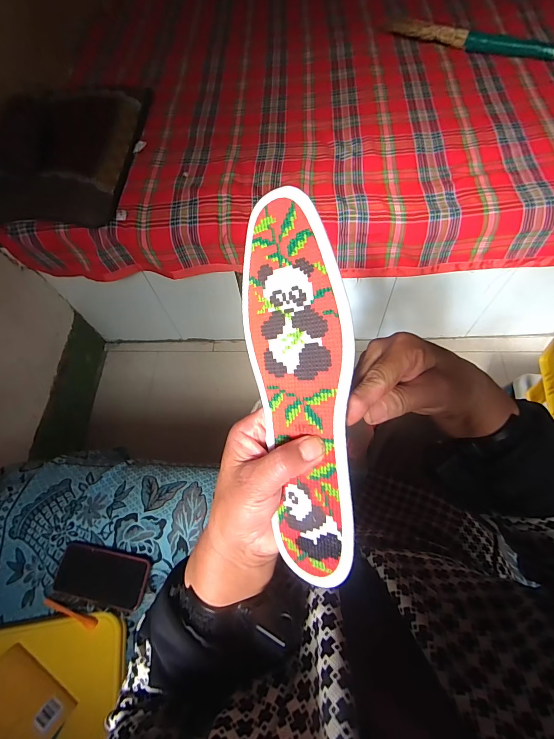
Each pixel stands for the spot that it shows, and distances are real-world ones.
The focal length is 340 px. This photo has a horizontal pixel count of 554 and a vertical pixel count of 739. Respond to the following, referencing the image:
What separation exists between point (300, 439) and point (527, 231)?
2.788 ft

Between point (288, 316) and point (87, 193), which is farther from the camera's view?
point (87, 193)

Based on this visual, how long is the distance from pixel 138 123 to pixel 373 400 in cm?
109.5

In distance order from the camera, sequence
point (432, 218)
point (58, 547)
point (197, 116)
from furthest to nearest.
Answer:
point (197, 116)
point (432, 218)
point (58, 547)

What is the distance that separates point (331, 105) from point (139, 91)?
0.57 m

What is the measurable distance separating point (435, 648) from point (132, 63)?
66.09 inches

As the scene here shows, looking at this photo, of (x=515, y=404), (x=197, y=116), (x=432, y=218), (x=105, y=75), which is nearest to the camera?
(x=515, y=404)

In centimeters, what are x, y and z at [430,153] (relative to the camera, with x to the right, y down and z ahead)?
(37.6, -52.9, 83.0)

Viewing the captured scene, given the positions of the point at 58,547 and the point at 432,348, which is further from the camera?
the point at 58,547

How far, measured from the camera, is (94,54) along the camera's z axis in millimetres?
1188

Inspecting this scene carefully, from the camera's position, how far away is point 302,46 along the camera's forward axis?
3.596 ft

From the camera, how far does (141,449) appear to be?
1.22 meters

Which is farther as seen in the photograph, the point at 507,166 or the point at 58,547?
the point at 507,166

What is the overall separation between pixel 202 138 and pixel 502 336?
45.60 inches

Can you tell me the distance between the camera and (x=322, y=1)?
4.047 ft

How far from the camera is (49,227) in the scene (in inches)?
32.18

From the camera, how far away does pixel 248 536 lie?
224 millimetres

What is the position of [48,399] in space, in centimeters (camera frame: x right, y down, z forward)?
(-69.7, 9.2, 103.4)

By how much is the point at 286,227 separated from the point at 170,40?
155.8 centimetres

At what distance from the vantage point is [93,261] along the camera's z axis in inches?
33.85

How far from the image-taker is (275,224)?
209mm

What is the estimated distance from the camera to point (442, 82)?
959 millimetres

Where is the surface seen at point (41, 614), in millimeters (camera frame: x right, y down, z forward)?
(-409, 425, 590)
